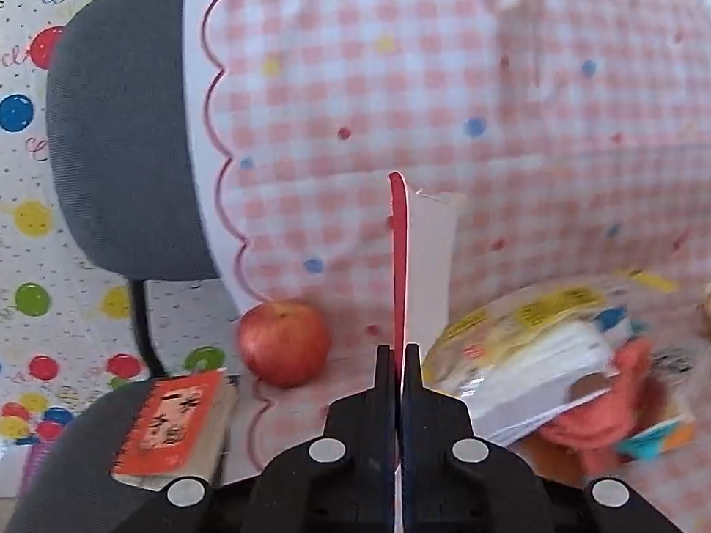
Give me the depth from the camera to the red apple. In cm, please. around 34.6 cm
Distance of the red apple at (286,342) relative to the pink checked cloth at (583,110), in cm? around 32.2 cm
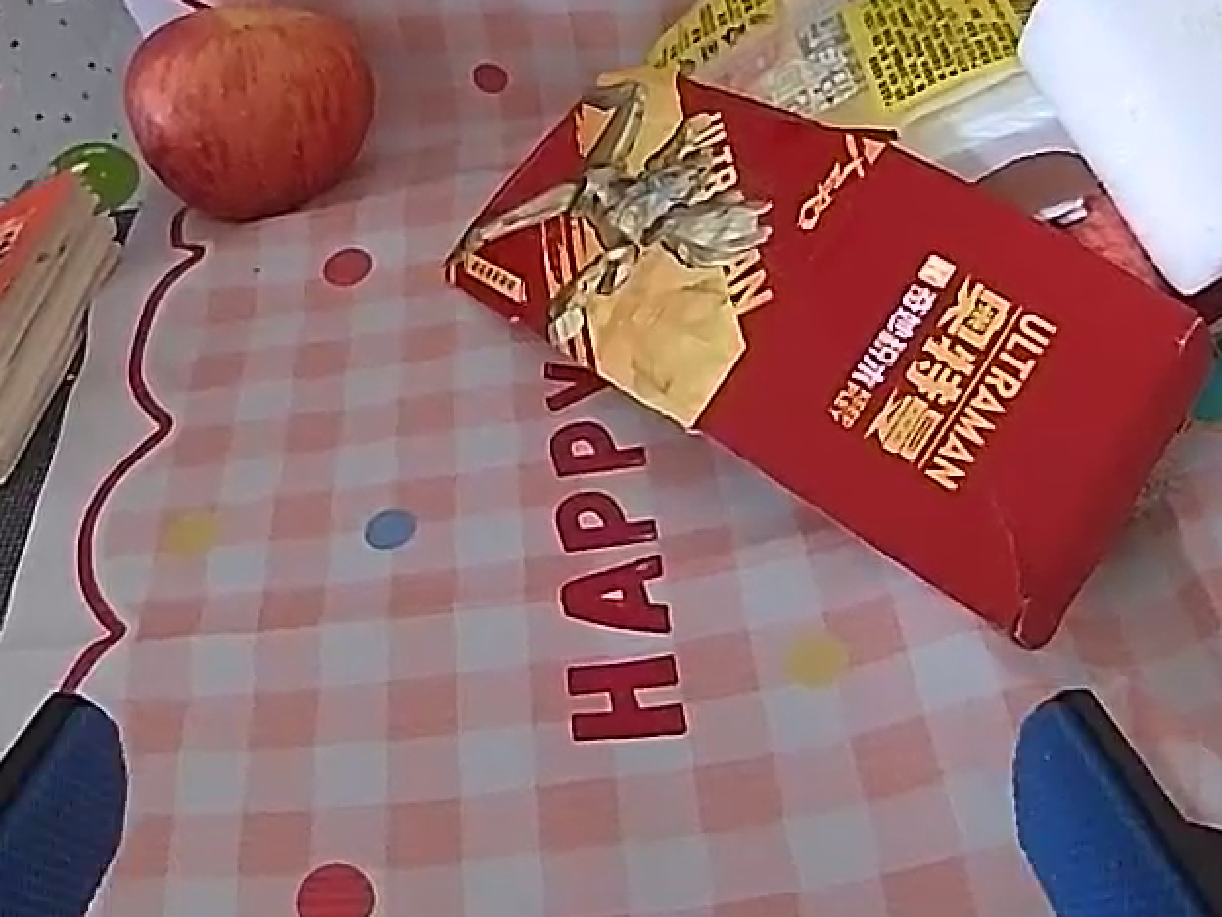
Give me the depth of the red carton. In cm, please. around 24.6 cm
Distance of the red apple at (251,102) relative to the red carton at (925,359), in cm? around 21.9 cm
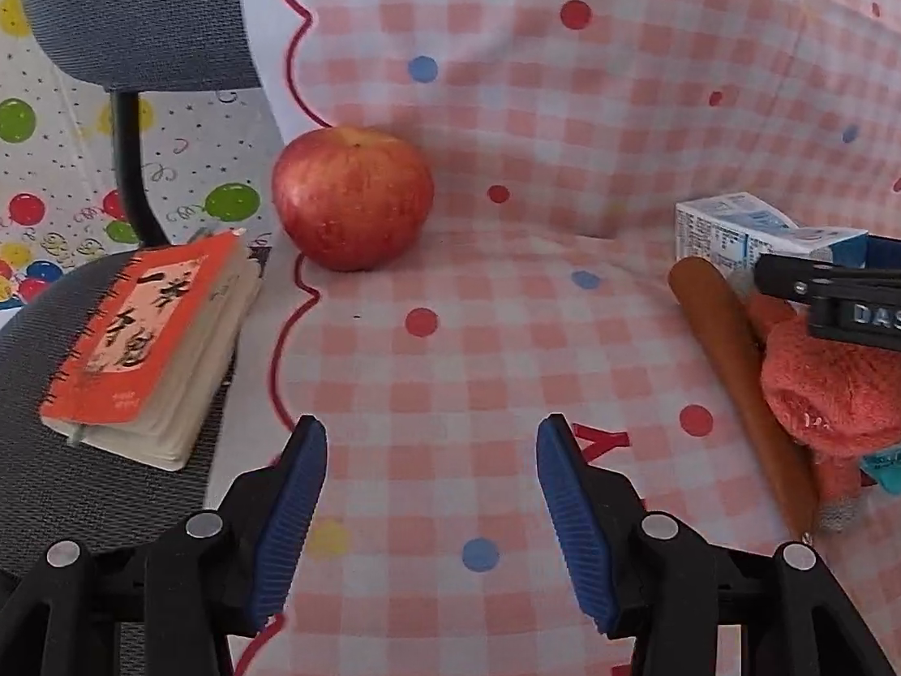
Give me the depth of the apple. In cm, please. around 21.6 cm
